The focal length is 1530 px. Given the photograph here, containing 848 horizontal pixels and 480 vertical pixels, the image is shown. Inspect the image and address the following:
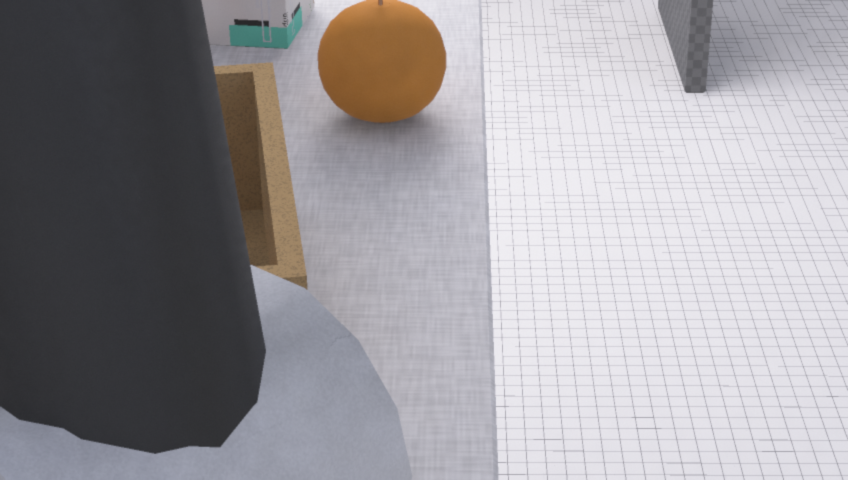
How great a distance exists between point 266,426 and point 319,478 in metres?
0.017

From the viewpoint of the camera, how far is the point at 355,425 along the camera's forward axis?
1.126 ft

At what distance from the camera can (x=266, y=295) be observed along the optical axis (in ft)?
1.162

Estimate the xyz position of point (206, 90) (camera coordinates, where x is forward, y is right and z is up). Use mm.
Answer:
(307, -44, 30)

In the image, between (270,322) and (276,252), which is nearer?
(270,322)

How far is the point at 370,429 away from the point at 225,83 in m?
0.389

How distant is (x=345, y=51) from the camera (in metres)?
0.800

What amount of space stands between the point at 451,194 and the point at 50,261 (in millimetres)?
476

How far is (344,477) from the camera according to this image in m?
0.341

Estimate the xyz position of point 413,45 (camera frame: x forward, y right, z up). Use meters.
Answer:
(0.799, -0.005, 0.101)

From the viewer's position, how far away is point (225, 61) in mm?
915

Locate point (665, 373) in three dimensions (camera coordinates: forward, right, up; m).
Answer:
(1.705, 0.269, -0.149)

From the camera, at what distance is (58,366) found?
30.3 cm

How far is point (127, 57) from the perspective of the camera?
0.935 ft

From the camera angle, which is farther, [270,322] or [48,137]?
[270,322]

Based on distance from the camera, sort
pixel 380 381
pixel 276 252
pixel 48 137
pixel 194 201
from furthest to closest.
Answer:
pixel 276 252, pixel 380 381, pixel 194 201, pixel 48 137

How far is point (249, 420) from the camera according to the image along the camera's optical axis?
0.327m

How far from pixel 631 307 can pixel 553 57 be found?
781 mm

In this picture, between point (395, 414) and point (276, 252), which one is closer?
point (395, 414)

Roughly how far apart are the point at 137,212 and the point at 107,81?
27 millimetres

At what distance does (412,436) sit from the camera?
1.922ft

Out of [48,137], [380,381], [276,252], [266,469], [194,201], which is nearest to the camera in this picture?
[48,137]

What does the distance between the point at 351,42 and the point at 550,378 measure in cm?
95.4
